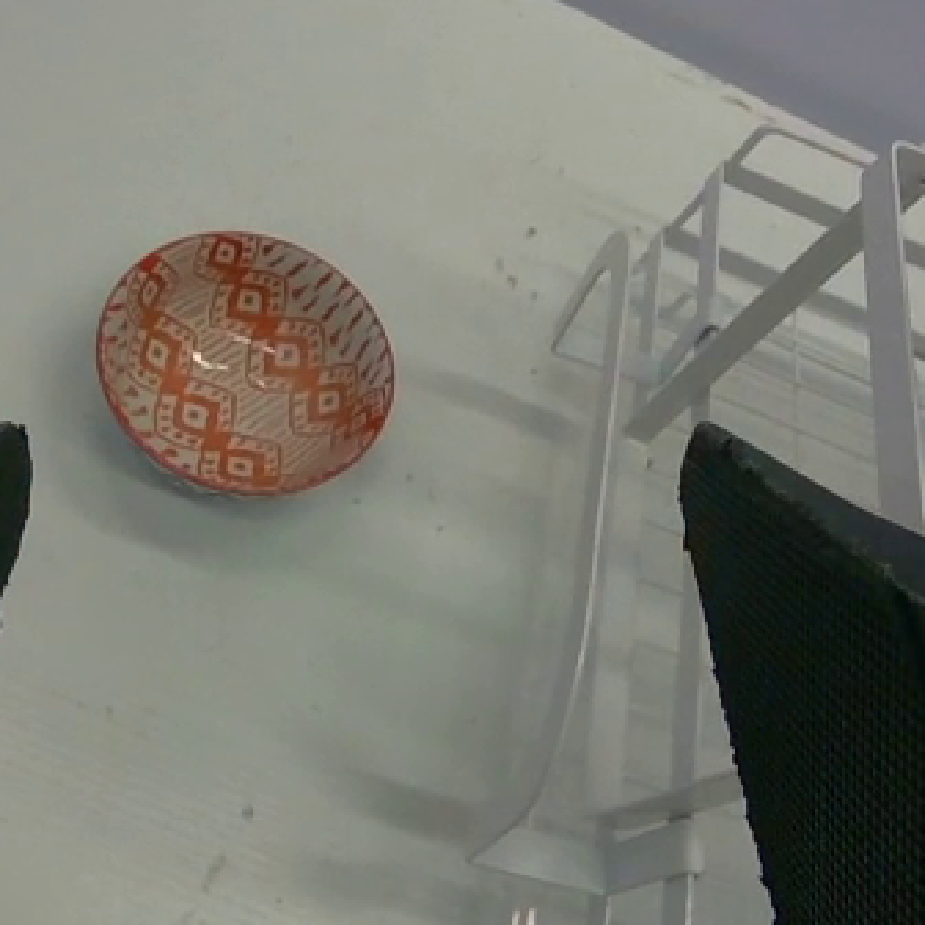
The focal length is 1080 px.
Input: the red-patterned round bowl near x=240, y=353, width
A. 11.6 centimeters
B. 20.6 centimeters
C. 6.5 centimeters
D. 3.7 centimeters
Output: A
